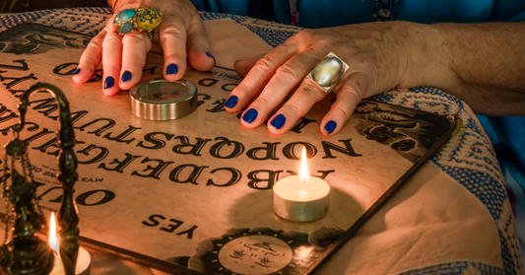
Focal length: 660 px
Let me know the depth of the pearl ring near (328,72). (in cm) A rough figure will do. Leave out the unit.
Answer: 53
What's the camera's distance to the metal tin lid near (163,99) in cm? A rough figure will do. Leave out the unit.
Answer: 52
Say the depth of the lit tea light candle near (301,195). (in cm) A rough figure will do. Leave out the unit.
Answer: 40
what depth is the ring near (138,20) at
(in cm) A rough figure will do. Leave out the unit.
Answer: 60
